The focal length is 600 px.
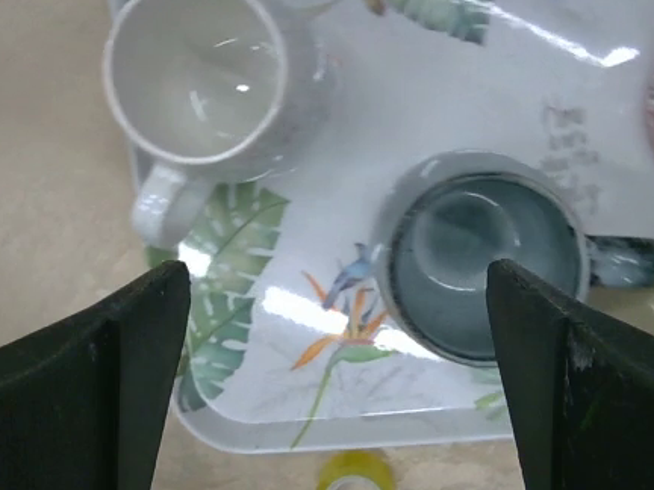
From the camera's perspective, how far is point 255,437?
1.144ft

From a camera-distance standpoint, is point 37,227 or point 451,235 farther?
point 37,227

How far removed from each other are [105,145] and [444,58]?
0.198m

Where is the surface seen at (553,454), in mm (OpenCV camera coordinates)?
(40, 37, 105)

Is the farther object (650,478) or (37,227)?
(37,227)

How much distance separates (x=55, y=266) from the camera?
1.177 ft

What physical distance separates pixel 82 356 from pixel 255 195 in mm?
246

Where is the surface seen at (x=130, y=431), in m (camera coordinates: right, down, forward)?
(-0.036, 0.034, 0.112)

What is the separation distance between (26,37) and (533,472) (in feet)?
1.146

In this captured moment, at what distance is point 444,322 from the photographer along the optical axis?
289 millimetres

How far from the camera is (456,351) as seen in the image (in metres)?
0.250

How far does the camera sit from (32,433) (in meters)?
0.077

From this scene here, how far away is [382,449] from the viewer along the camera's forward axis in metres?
0.354

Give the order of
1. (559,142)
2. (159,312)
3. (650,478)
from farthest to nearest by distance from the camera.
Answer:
(559,142) → (159,312) → (650,478)

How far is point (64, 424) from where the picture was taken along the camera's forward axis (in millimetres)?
86

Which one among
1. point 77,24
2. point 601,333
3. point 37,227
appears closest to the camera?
point 601,333

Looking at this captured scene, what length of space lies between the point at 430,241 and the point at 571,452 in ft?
0.732

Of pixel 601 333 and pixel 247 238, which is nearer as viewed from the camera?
pixel 601 333

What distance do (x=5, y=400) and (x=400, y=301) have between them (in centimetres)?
18.6

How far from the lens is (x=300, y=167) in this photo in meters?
0.328

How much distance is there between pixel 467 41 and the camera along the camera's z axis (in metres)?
0.307

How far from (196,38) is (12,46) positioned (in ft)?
0.398

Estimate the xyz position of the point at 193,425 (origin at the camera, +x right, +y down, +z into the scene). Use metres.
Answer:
(-0.076, 0.102, 0.346)
